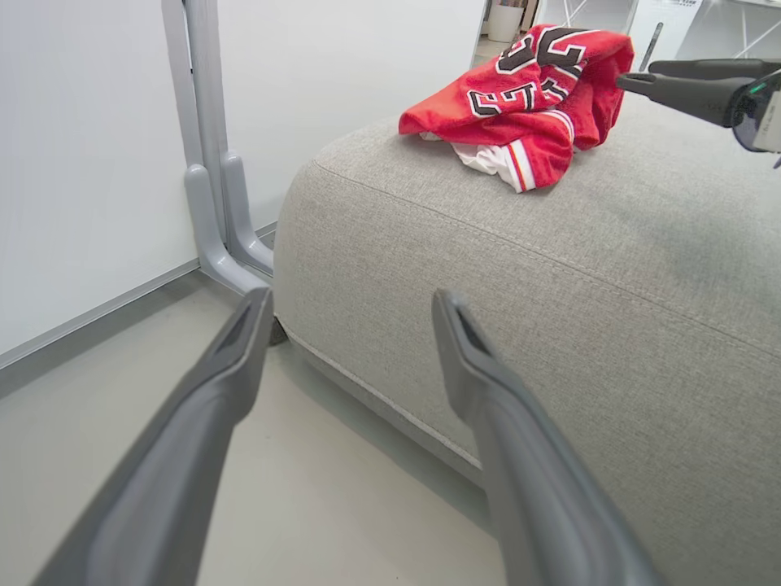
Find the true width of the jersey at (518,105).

Roughly 161 mm.

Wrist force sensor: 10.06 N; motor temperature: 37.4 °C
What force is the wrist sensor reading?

10.06 N

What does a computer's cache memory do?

It keeps frequently used data close to the processor so it can be reached faster.

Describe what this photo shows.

A rounded, fabric-covered piece of furniture stands on a smooth floor with a crumpled sports jersey on top. White panels with metal supports stand behind it on the left. Gripper fingers reach in from the bottom, and part of another dark gripper shows at the upper right.

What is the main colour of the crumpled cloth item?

It is mainly red.

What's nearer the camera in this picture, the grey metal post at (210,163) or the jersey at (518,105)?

The jersey.

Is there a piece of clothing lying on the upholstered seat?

Yes, there is one lying on top of it.

